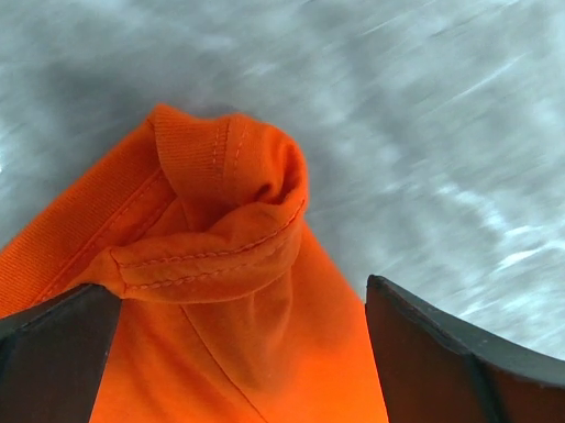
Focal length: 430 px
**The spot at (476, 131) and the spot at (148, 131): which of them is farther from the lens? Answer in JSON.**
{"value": "spot at (476, 131)"}

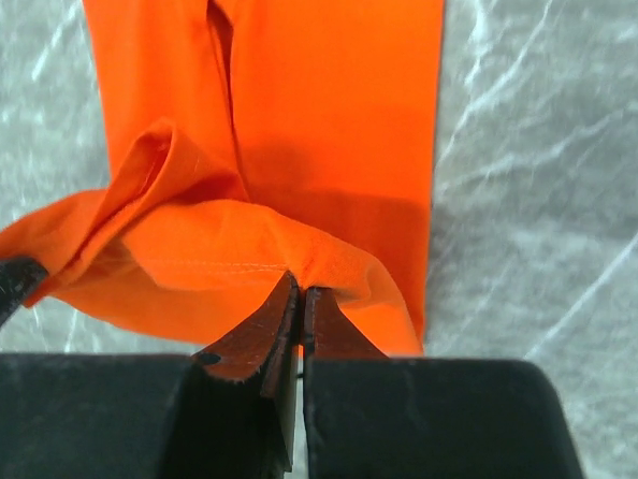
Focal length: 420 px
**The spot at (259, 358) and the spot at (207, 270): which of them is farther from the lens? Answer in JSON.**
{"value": "spot at (207, 270)"}

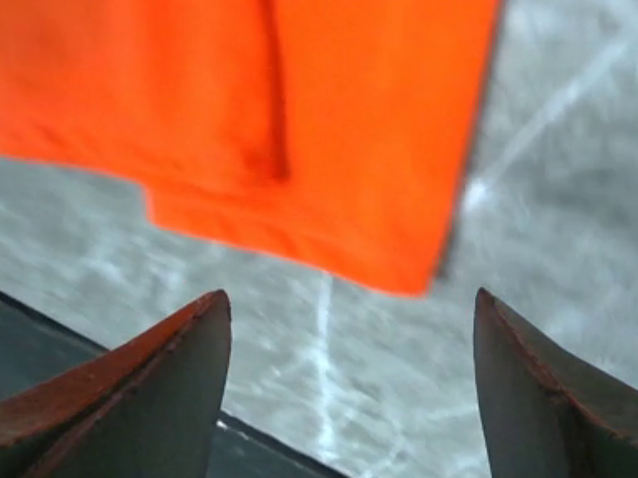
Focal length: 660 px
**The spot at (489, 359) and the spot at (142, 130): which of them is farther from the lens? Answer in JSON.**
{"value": "spot at (142, 130)"}

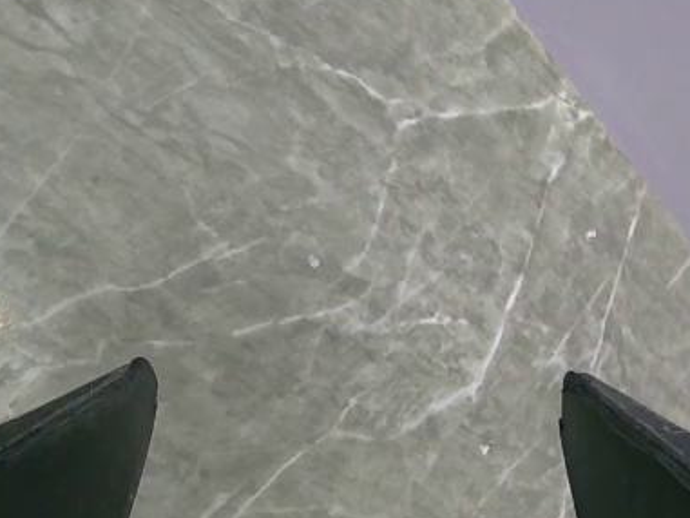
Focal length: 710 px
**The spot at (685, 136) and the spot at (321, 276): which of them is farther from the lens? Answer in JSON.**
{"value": "spot at (685, 136)"}

